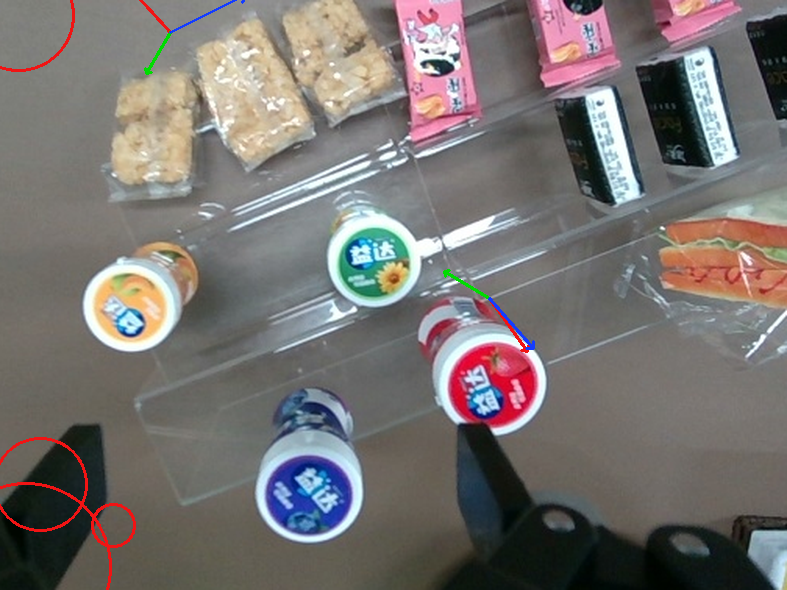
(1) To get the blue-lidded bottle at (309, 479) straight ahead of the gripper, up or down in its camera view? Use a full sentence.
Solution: To be aimed dead at the blue-lidded bottle at (309, 479), I should move in my camera view down.
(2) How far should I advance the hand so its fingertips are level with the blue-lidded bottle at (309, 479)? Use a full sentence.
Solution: Counting only the direction the gripper points, the blue-lidded bottle at (309, 479) is ahead of the jaw tips by 140 millimetres.
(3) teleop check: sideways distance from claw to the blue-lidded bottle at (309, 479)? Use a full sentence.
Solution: I need to move sideways to line up with the blue-lidded bottle at (309, 479), and the move is 2 millimetres to the right.
